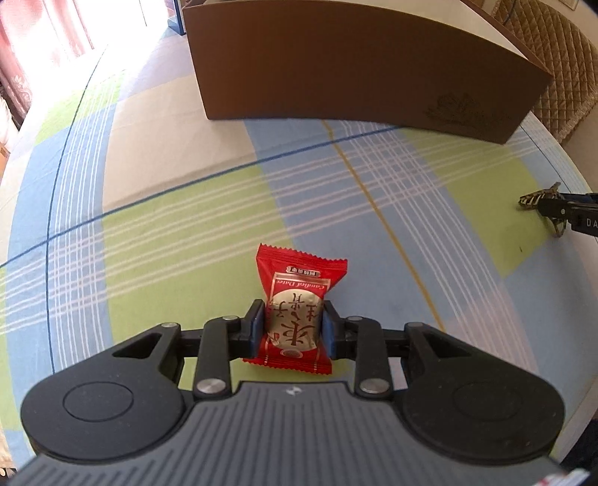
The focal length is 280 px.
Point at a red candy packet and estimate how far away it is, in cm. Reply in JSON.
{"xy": [295, 279], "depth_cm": 14.4}
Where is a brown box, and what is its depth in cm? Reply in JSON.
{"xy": [264, 58], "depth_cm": 18.5}
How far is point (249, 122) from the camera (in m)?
0.247
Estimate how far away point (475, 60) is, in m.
0.163
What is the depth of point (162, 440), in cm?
3.9
